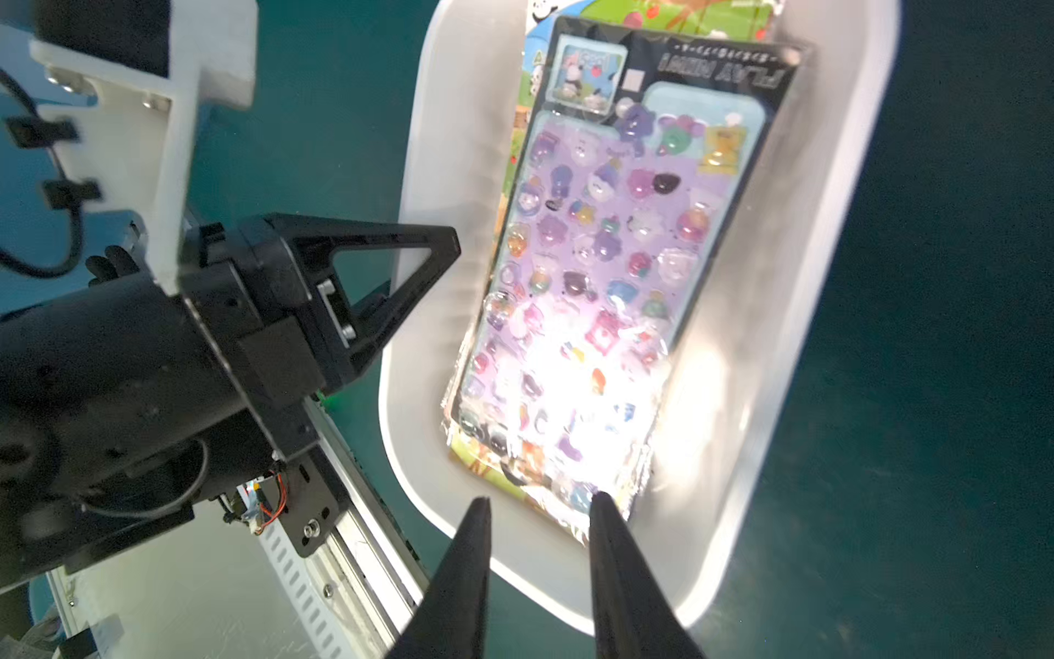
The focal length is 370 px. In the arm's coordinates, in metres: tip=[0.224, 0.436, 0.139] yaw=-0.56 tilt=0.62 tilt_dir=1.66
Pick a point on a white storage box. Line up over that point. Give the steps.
White storage box: at (455, 131)
Spot straight below the gripper: (609, 440)
Offset right in the image ≈ -0.073 m
Offset up in the image ≈ 0.141 m
Image right, in the arm's axes = (cos(yaw), sin(yaw)) = (cos(-0.56), sin(-0.56)) = (0.847, -0.531)
Image up, in the arm's axes = (-sin(yaw), cos(yaw)) = (0.531, 0.847)
Move = offset right × image right + offset up × image up = -0.073 × (0.847, -0.531) + 0.141 × (0.531, 0.847) = (0.013, 0.158) m
Target = tip + move = (0.224, 0.436) + (0.013, 0.158) = (0.237, 0.594) m
Length of the move = √(0.013² + 0.158²) = 0.159 m
Lined up already (within 0.02 m)? 0.159 ≥ 0.02, so no
